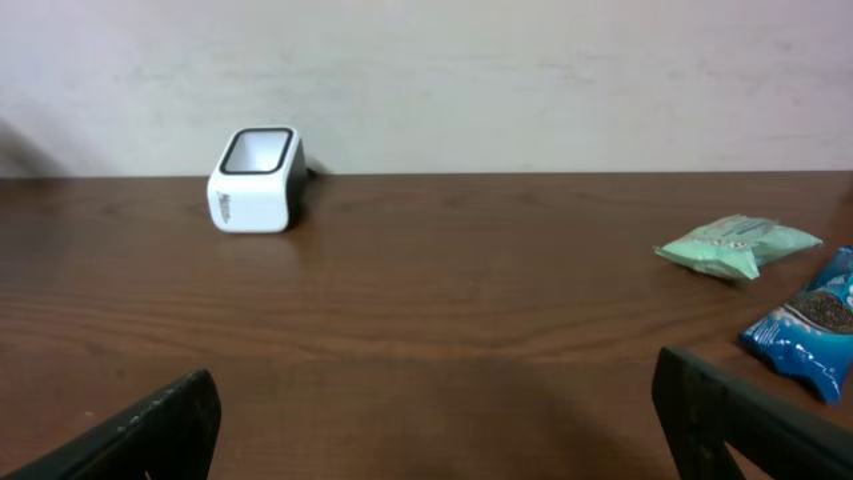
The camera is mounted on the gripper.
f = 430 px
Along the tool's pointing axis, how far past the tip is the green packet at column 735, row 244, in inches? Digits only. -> 10.4
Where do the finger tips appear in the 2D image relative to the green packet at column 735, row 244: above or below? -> below
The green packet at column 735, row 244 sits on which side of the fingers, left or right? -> right
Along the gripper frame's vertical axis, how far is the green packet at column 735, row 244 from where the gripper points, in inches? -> down 3.4
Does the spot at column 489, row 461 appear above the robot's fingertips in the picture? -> no
